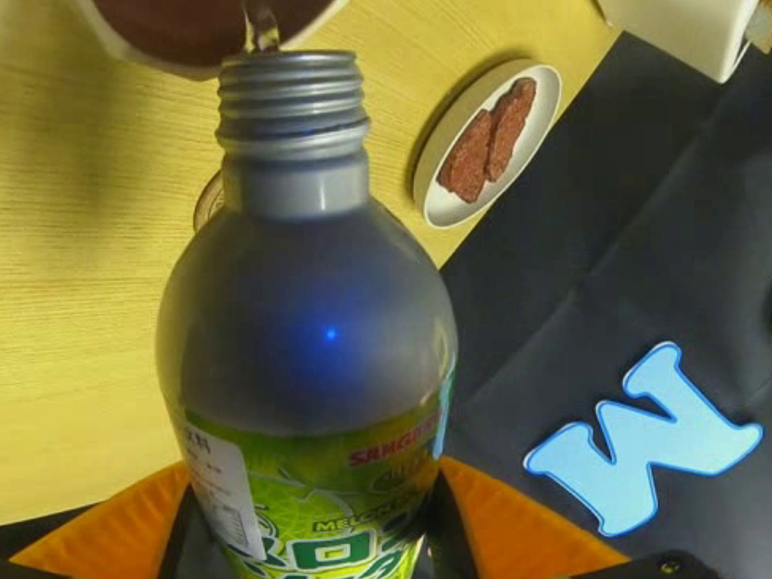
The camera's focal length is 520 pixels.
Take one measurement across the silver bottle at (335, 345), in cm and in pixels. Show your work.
True size ≈ 5.8 cm
Edge pixels: (157, 345), (455, 345)
Apparent size = 455 − 157 = 298 px
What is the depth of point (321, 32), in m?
0.287
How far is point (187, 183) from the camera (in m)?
0.306
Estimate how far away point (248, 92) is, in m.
0.084
